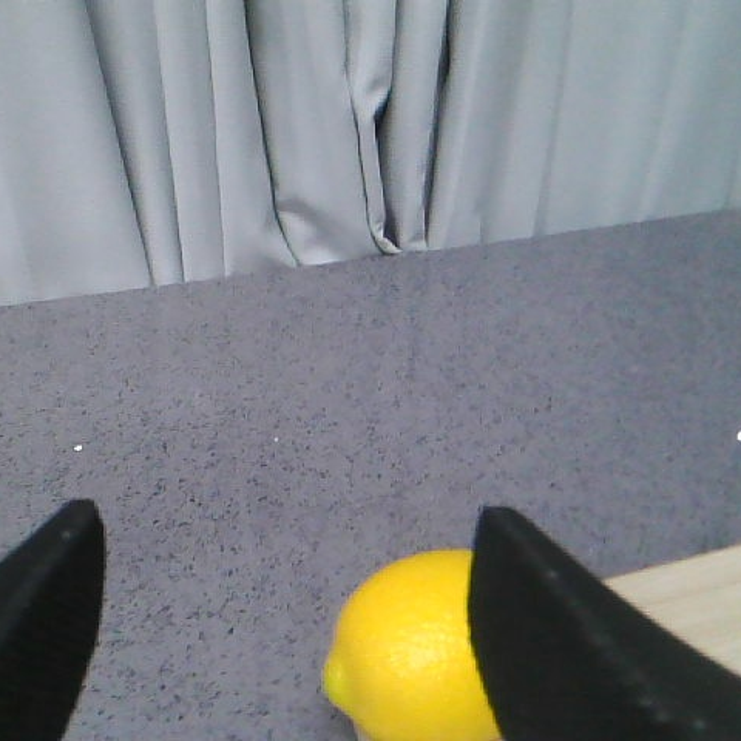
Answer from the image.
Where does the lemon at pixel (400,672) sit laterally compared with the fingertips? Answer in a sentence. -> The left/right displacement of the lemon at pixel (400,672) relative to the tool tip is 1.5in right.
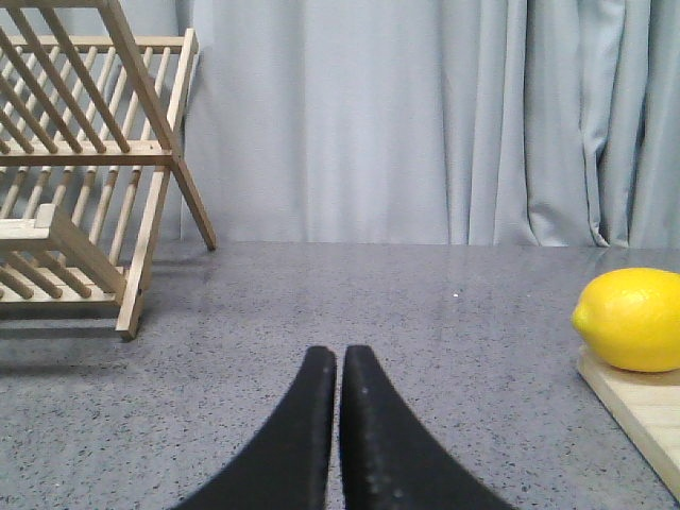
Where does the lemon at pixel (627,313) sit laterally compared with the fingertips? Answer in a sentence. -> The left/right displacement of the lemon at pixel (627,313) relative to the tool tip is 6.8in right.
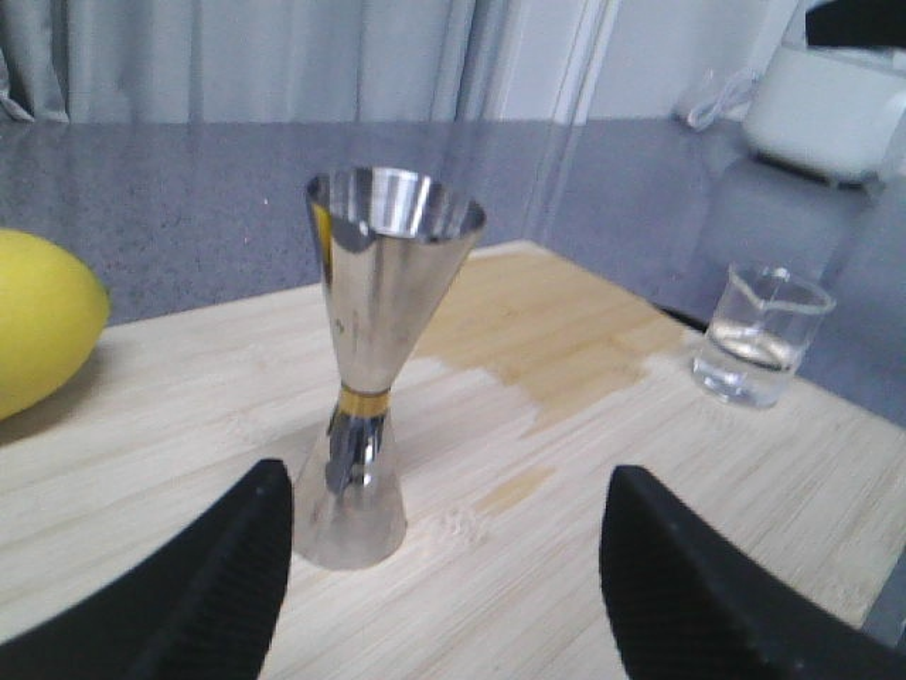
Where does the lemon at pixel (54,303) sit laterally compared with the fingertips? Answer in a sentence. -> The left/right displacement of the lemon at pixel (54,303) relative to the tool tip is 5.0in left.
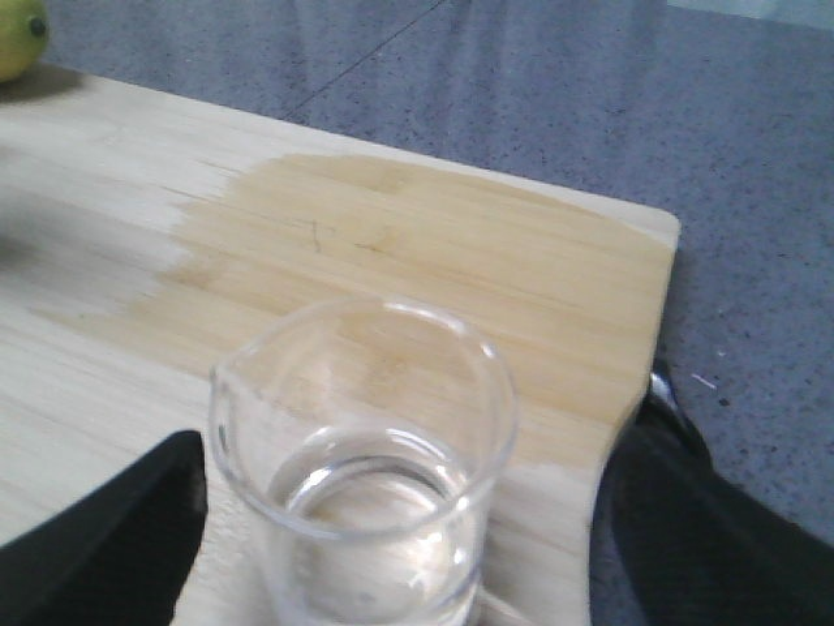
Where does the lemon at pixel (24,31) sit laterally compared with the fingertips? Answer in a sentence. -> The left/right displacement of the lemon at pixel (24,31) relative to the tool tip is 7.2in left.
